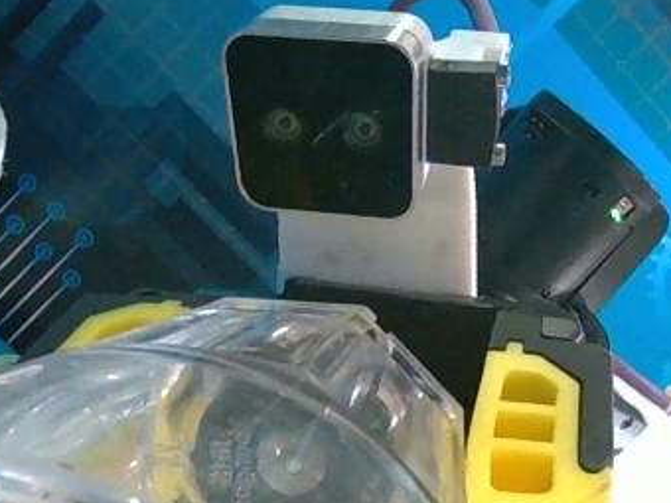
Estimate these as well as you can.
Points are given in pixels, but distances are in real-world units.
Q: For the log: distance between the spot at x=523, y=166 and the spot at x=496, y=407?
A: approximately 122 mm
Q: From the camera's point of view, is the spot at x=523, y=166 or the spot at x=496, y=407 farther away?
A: the spot at x=523, y=166
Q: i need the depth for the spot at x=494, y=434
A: approximately 135 mm
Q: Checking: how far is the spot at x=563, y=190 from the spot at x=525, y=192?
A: approximately 12 mm
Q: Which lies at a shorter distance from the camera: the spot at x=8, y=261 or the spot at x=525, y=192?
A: the spot at x=525, y=192
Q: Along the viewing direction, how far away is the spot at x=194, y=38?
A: approximately 755 mm
